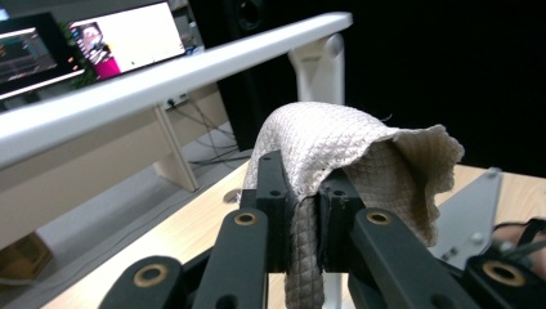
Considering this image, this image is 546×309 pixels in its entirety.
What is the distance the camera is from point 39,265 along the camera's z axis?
1614 mm

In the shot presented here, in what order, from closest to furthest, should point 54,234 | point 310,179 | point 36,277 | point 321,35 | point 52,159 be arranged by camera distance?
point 310,179 < point 321,35 < point 52,159 < point 36,277 < point 54,234

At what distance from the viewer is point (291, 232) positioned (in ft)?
0.273

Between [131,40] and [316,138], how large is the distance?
81.97 inches

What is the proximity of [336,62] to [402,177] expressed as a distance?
10.7cm

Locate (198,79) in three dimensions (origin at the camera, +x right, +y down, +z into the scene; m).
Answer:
(-0.034, -0.035, 0.128)

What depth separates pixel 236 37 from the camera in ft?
4.926

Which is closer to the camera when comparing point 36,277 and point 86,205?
point 36,277

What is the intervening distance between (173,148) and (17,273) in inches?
41.66

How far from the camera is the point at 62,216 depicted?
212.3cm

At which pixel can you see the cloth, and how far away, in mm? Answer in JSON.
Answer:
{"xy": [341, 148], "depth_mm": 87}

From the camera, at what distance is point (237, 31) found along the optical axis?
1473mm

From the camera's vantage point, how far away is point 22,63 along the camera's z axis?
1.506m

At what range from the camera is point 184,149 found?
2549mm

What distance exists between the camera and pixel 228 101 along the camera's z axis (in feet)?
5.429

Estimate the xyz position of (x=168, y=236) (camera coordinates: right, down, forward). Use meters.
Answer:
(-0.199, 0.155, 0.530)

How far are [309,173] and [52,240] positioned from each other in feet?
7.911
